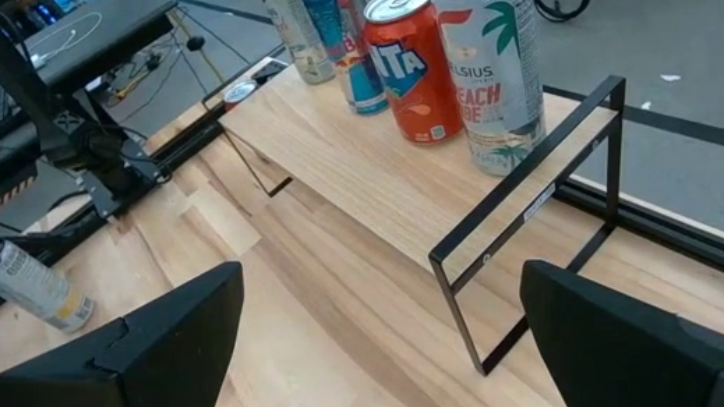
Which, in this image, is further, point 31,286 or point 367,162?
point 31,286

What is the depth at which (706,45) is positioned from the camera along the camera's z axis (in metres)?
1.752

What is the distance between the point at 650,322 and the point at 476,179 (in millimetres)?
290

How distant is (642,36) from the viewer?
1904 millimetres

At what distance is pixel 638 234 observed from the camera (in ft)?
1.444

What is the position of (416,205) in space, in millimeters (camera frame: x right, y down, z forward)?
(43, 2, 361)

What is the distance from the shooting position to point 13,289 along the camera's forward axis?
546mm

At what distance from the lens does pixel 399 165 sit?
399 millimetres

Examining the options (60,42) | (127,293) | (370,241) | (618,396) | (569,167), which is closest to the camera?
(618,396)

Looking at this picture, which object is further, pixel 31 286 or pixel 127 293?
pixel 127 293

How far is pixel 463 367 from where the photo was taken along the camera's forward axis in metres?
0.412

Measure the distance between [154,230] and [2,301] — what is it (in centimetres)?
29.1

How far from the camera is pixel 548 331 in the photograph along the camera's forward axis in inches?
3.83

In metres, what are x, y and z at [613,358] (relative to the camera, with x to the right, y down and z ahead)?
(0.043, 0.026, 0.078)

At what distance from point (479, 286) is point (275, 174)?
37.1 centimetres

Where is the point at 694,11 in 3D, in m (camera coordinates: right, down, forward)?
(1.377, -0.796, 1.901)

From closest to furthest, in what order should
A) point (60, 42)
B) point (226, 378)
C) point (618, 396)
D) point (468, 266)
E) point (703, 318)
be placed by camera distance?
point (618, 396), point (468, 266), point (703, 318), point (226, 378), point (60, 42)

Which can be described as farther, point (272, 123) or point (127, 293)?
point (127, 293)

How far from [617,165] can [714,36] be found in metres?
1.876

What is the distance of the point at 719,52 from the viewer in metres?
1.710

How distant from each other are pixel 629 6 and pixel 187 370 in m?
2.531

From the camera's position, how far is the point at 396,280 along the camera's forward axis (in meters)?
0.497

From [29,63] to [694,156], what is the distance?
1748 millimetres
